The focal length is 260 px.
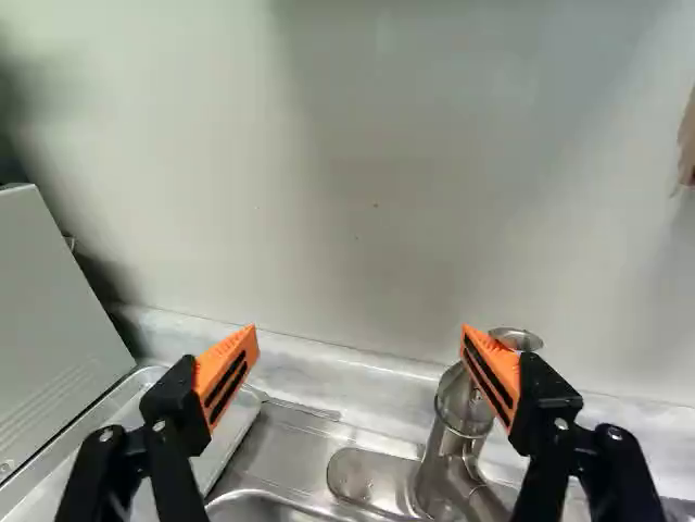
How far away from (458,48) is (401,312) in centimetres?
25.0

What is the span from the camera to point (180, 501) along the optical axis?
0.080 m

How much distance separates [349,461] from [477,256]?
29.2cm

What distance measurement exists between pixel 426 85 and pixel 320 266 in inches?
8.06

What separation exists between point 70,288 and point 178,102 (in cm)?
27.5

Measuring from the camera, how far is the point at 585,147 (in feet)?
0.640

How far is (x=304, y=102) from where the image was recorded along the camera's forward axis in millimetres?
231

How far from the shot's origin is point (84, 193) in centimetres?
35.5

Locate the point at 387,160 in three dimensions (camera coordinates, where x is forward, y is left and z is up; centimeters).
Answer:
(23.7, -2.7, 10.3)

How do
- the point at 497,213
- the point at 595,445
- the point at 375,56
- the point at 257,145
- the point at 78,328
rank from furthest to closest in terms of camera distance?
the point at 78,328, the point at 257,145, the point at 497,213, the point at 375,56, the point at 595,445

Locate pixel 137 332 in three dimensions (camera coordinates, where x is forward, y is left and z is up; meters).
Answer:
(0.438, 0.377, -0.101)

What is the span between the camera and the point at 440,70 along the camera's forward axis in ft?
0.643

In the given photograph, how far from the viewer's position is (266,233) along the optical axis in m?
0.310

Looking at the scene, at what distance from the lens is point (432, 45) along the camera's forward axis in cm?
19.0

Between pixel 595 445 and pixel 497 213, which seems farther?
pixel 497 213

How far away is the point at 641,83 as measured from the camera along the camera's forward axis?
169mm

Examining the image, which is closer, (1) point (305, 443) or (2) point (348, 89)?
(2) point (348, 89)

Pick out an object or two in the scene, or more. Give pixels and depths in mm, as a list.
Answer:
- faucet (444,446): 220 mm
